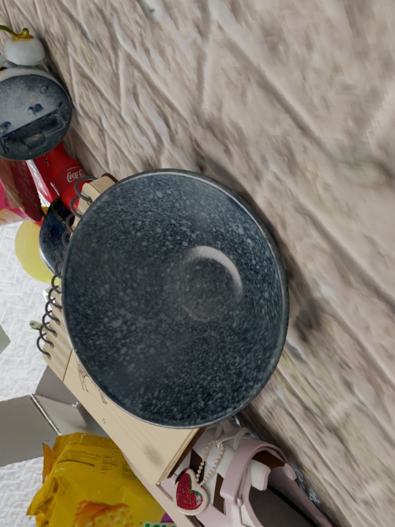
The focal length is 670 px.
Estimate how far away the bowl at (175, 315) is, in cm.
37.3
